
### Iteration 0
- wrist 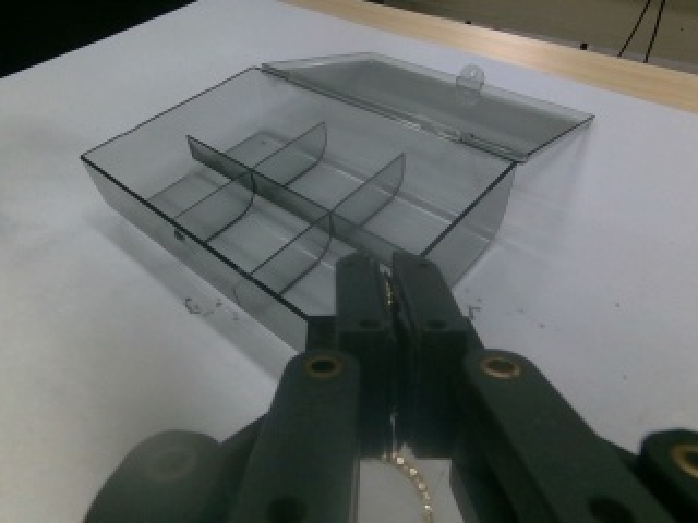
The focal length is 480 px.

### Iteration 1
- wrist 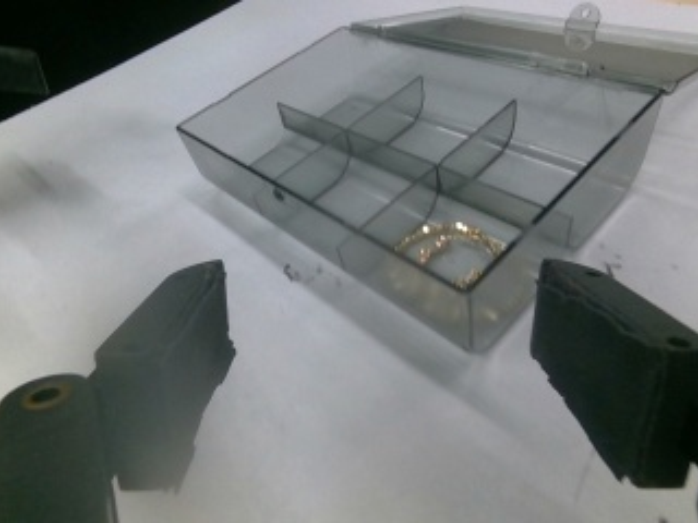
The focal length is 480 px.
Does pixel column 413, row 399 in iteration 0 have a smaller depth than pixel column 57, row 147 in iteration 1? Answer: Yep.
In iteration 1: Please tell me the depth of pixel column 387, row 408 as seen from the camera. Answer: ~16.2 cm.
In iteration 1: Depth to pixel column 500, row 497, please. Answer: ~13.6 cm.
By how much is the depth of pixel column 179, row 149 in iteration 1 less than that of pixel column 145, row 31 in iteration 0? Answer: 16.3 cm.
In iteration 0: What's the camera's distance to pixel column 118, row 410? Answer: ~19.0 cm.
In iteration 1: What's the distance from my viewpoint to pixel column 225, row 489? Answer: ~15.4 cm.
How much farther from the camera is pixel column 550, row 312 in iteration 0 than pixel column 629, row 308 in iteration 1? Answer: 13.2 cm.
